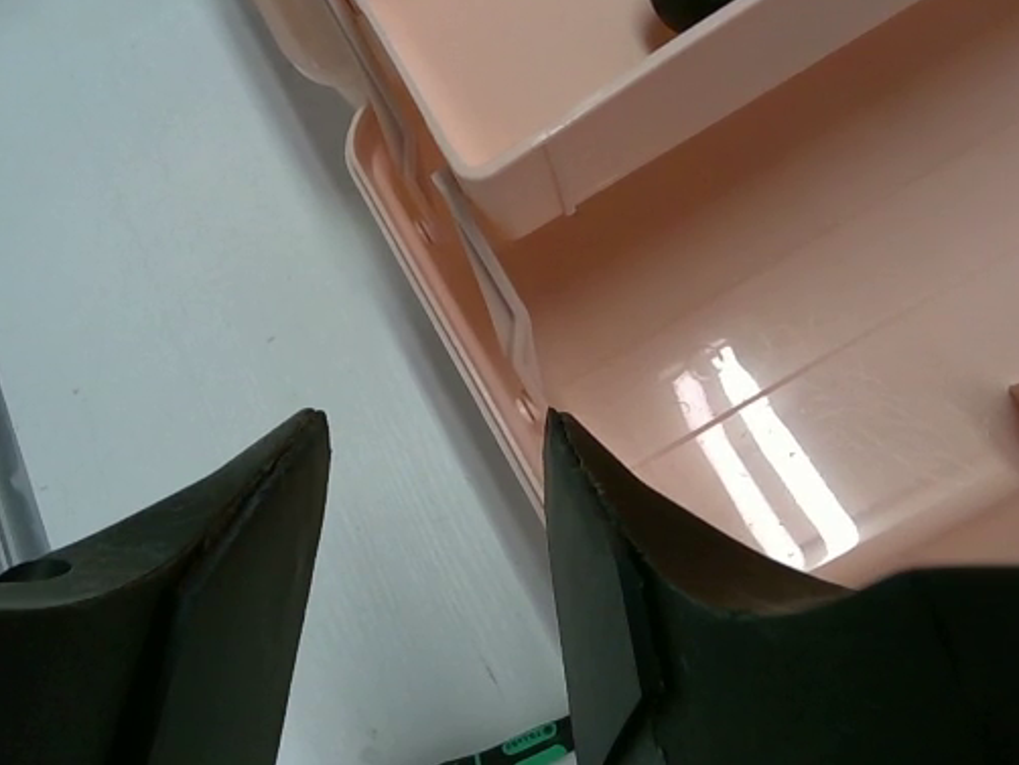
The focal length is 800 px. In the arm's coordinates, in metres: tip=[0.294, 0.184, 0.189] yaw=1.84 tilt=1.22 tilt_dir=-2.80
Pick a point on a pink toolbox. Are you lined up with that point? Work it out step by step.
Pink toolbox: at (792, 352)
Where the gripper would land if lowered straight down: (540, 525)
Offset right in the picture ≈ 0.100 m
Offset up in the picture ≈ 0.064 m
Picture right, in the arm's axes = (cos(yaw), sin(yaw)) = (cos(1.84), sin(1.84)) = (-0.266, 0.964)
Picture up, in the arm's axes = (-sin(yaw), cos(yaw)) = (-0.964, -0.266)
Move = offset right · picture right + offset up · picture up = 0.100 · (-0.266, 0.964) + 0.064 · (-0.964, -0.266) = (-0.088, 0.079) m
Goal = tip + move = (0.294, 0.184) + (-0.088, 0.079) = (0.206, 0.263) m
Distance to move = √((-0.088)² + 0.079²) = 0.118 m
Lined up (within 0.02 m)? 0.118 ≥ 0.02, so no
